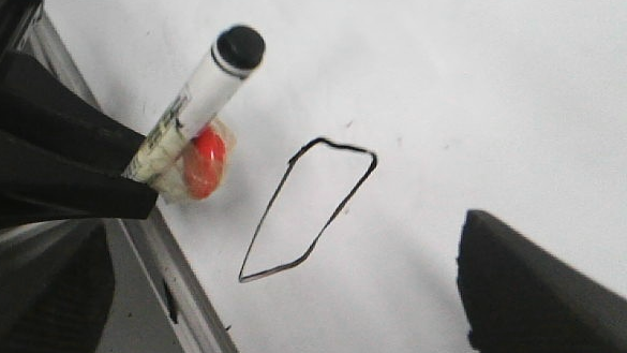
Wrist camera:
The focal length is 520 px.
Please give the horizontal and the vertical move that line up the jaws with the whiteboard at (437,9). 5.9 centimeters right / 3.6 centimeters up.
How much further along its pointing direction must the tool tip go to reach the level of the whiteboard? About 10.6 centimeters.
